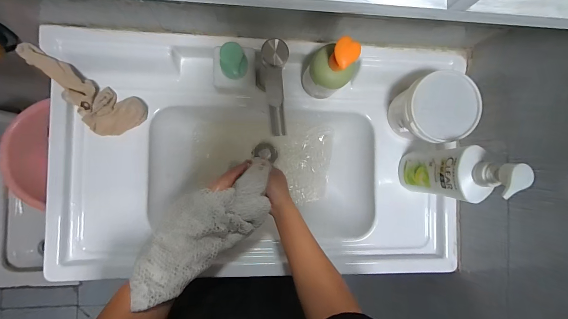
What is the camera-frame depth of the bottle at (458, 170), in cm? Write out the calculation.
Opposite edges: (398, 174), (534, 174)
Real span parallel to the image plane ≈ 23.4 cm
Apparent span = 534 − 398 = 136 px
Focal length ≈ 280 px
Distance = focal length × real span ÷ apparent span = 280 × 23.4 ÷ 136 = 48.2 cm
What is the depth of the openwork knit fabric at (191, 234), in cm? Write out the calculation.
Opposite edges: (130, 287), (271, 166)
Real span parallel to the image plane ≈ 28.8 cm
Apparent span = √((271 − 130)² + (287 − 166)²) = 186 px
Distance = focal length × real span ÷ apparent span = 280 × 28.8 ÷ 186 = 43.4 cm
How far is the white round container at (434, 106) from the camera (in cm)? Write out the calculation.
Opposite edges: (387, 109), (482, 109)
Real span parallel to the image plane ≈ 18.6 cm
Apparent span = 482 − 387 = 95 px
Distance = focal length × real span ÷ apparent span = 280 × 18.6 ÷ 95 = 54.8 cm
